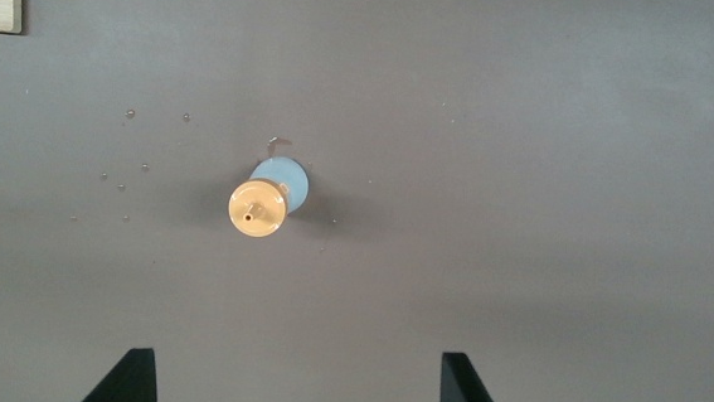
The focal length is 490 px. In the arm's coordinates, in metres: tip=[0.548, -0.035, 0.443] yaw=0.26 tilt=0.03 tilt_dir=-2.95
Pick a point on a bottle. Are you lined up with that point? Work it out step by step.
Bottle: at (266, 197)
Going straight down, the gripper lands at: (334, 192)
Error right in the picture ≈ -0.058 m
Error up in the picture ≈ 0.016 m
Picture right, in the arm's axes = (cos(yaw), sin(yaw)) = (cos(0.26), sin(0.26)) = (0.966, 0.257)
Picture up, in the arm's axes = (-sin(yaw), cos(yaw)) = (-0.257, 0.966)
Move = error right * picture right + error up * picture up = -0.058 * (0.966, 0.257) + 0.016 * (-0.257, 0.966) = (-0.060, 0.001) m
Goal = tip + move = (0.548, -0.035) + (-0.060, 0.001) = (0.488, -0.034) m
Distance to move = sqrt((-0.060)^2 + 0.001^2) = 0.060 m
Lined up (within 0.02 m)? 0.060 >= 0.02, so no
